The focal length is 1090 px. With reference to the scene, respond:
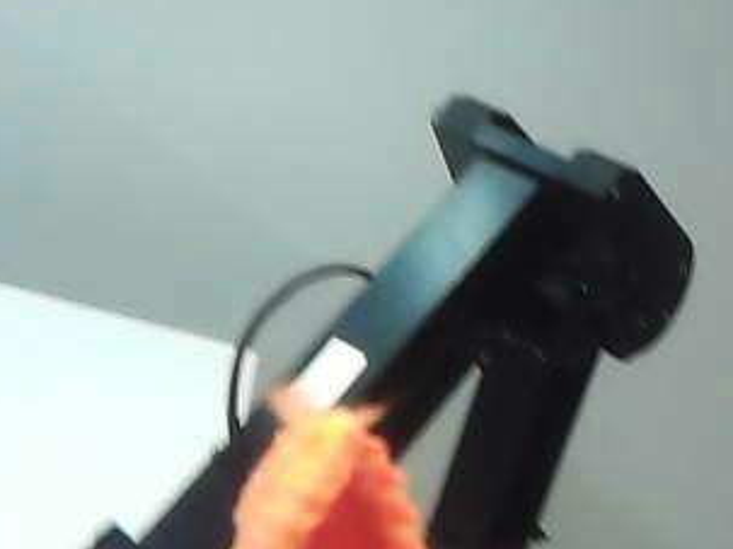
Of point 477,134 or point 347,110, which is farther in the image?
point 347,110

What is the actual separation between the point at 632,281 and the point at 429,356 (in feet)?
0.323

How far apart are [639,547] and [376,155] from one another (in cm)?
68.3

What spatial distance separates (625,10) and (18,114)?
0.718 m

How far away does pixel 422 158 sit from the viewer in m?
1.341

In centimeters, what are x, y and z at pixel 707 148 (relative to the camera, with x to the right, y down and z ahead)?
(42.5, -15.7, 133.1)

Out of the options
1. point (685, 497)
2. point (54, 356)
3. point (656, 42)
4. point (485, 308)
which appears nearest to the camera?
point (485, 308)

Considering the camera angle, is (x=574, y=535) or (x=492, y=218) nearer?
(x=492, y=218)

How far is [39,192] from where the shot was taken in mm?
1362

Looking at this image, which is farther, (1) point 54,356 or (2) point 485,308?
(1) point 54,356

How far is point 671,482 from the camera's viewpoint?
150.1cm

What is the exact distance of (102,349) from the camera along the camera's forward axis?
3.661 ft

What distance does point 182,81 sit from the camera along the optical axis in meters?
1.312

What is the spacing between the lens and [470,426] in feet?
1.667

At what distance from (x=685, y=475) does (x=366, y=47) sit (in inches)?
28.89

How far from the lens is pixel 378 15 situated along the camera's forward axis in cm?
127.9

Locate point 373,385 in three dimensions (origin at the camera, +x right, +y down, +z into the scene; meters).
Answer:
(0.003, 0.039, 0.391)

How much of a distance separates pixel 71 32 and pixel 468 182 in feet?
3.159

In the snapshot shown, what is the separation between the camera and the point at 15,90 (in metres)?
1.318

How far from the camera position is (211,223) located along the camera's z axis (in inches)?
54.16

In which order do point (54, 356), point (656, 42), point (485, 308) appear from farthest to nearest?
point (656, 42)
point (54, 356)
point (485, 308)

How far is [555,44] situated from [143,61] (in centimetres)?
47.9

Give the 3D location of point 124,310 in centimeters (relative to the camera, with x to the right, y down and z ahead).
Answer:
(-29.7, 4.4, 141.8)
